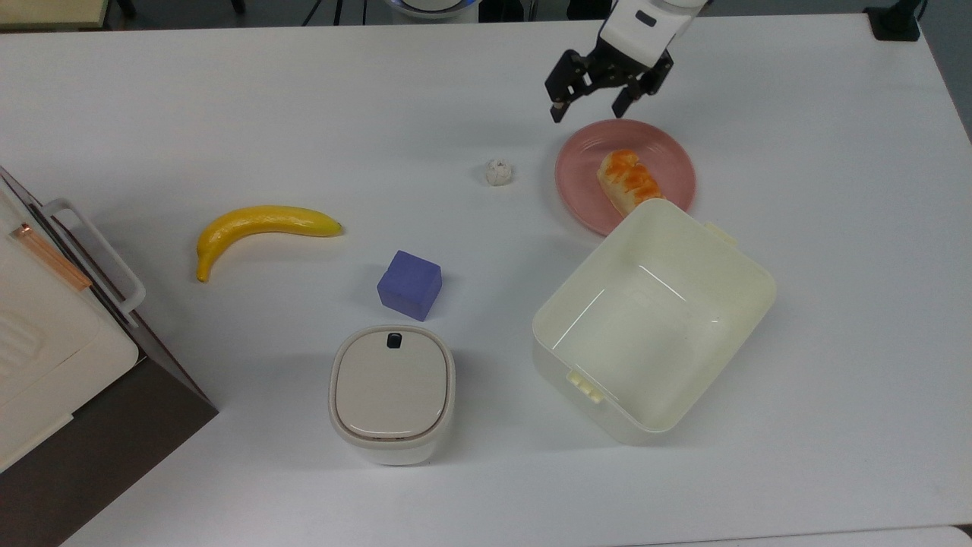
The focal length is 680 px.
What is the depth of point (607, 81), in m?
0.793
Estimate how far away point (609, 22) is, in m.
0.670
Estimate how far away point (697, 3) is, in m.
0.681
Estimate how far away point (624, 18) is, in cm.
67.0
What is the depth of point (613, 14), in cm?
67.1
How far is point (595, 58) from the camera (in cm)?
77.3
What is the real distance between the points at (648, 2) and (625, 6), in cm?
2.5
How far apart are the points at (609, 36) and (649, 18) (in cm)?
4.3
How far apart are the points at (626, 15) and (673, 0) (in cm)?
4.9
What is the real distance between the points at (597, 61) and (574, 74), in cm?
3.0
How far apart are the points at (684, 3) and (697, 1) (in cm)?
1.3
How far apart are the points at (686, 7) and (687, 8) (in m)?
0.001
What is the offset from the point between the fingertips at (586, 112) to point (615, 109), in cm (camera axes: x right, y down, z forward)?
4.0, -0.7, 1.5
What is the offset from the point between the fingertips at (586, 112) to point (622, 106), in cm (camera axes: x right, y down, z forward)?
4.6, -0.8, 0.0
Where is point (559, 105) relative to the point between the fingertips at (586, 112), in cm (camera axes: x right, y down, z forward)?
-4.0, 0.2, -4.4
